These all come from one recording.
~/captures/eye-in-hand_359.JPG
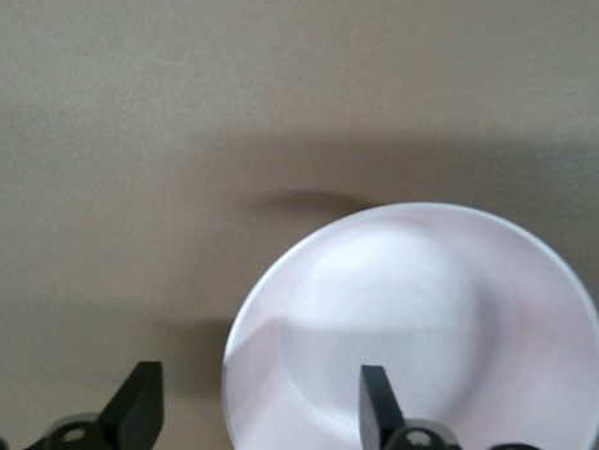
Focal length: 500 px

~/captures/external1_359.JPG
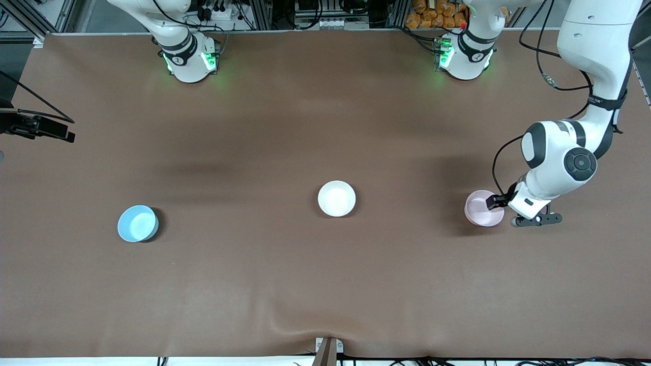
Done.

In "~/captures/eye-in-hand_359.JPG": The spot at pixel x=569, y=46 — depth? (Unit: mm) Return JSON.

{"answer_mm": 181}

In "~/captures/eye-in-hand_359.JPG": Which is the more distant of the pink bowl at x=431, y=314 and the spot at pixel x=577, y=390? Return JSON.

{"answer": "pink bowl at x=431, y=314"}

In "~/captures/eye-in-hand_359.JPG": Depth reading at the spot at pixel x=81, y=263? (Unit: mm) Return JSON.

{"answer_mm": 196}

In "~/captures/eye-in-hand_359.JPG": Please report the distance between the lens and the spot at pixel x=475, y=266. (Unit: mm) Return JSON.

{"answer_mm": 193}

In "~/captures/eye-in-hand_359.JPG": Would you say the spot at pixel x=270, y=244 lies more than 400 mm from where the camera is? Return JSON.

{"answer": false}

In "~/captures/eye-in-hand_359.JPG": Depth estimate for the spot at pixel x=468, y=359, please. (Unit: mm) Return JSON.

{"answer_mm": 203}

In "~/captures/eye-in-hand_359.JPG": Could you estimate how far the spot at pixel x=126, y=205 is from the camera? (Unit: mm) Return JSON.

{"answer_mm": 192}

